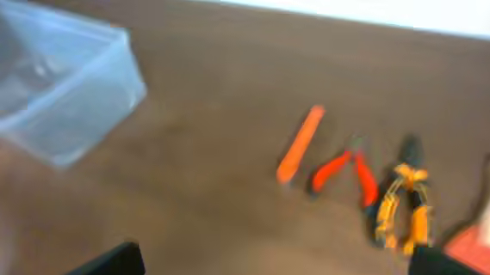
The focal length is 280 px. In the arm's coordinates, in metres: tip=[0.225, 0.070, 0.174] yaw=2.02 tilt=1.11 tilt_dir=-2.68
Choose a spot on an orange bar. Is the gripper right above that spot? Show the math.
Orange bar: pixel (289, 163)
Spot straight below the gripper: below the image
Offset right in the image ≈ 0.013 m
Offset up in the image ≈ 0.165 m
Image right, in the arm's axes = (cos(yaw), sin(yaw)) = (cos(2.02), sin(2.02)) = (-0.434, 0.901)
Image up, in the arm's axes = (-sin(yaw), cos(yaw)) = (-0.901, -0.434)
Move = offset right * image right + offset up * image up = 0.013 * (-0.434, 0.901) + 0.165 * (-0.901, -0.434) = (-0.154, -0.060) m
Goal = tip + move = (0.225, 0.070) + (-0.154, -0.060) = (0.071, 0.010) m
Length of the move = sqrt((-0.154)^2 + (-0.060)^2) = 0.165 m
Lined up (within 0.02 m)? 0.165 >= 0.02, so no
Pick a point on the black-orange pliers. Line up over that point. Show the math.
Black-orange pliers: pixel (353, 154)
Spot straight below the gripper: below the image
Offset right in the image ≈ 0.095 m
Offset up in the image ≈ 0.193 m
Image right, in the arm's axes = (cos(yaw), sin(yaw)) = (cos(2.02), sin(2.02)) = (-0.434, 0.901)
Image up, in the arm's axes = (-sin(yaw), cos(yaw)) = (-0.901, -0.434)
Move = offset right * image right + offset up * image up = 0.095 * (-0.434, 0.901) + 0.193 * (-0.901, -0.434) = (-0.215, 0.002) m
Goal = tip + move = (0.225, 0.070) + (-0.215, 0.002) = (0.010, 0.072) m
Length of the move = sqrt((-0.215)^2 + 0.002^2) = 0.215 m
Lined up already (within 0.02 m)? 0.215 >= 0.02, so no
